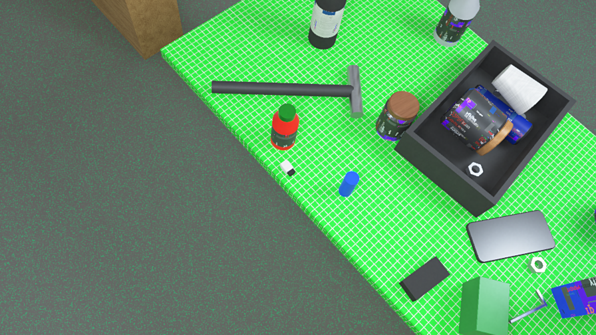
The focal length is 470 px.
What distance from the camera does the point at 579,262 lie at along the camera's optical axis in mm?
869

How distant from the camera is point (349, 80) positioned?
952 millimetres

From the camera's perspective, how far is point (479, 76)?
101.0 centimetres

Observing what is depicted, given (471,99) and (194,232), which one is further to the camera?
(194,232)

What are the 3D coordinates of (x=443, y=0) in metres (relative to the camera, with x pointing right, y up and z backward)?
(0.616, 0.707, -2.004)

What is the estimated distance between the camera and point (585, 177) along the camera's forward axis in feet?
3.088

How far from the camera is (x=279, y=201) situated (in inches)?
62.24

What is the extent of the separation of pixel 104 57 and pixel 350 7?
107.2 centimetres

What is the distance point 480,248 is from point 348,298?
0.700m

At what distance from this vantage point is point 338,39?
101.5 cm

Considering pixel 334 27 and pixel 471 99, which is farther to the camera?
pixel 334 27

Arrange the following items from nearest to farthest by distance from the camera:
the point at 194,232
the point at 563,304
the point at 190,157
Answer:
1. the point at 563,304
2. the point at 194,232
3. the point at 190,157

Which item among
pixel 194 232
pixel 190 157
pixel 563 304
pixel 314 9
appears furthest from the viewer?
pixel 190 157

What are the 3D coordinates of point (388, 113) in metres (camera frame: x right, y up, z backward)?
(0.165, 0.098, -0.861)

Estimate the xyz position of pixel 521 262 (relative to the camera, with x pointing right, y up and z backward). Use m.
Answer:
(0.405, -0.172, -0.858)

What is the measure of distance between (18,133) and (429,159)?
4.540ft

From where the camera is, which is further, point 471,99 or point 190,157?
point 190,157

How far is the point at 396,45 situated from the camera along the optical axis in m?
1.024

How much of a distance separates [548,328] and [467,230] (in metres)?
0.208

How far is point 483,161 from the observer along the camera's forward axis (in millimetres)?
929

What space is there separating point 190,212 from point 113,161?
31.7cm

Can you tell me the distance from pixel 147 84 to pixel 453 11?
1.142 m

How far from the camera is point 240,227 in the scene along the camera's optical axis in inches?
60.32
